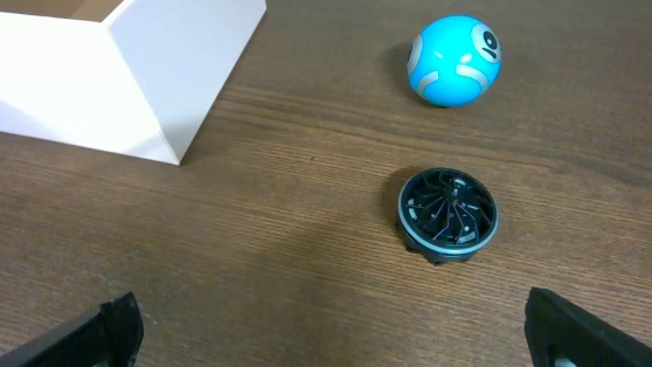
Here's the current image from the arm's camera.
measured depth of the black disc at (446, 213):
0.202 m
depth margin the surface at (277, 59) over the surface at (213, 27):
0.054 m
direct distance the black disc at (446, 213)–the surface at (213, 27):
0.195 m
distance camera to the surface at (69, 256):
0.218 m
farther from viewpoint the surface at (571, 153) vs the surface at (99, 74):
the surface at (571, 153)
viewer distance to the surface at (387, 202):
0.232 m
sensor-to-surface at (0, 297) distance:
0.206 m
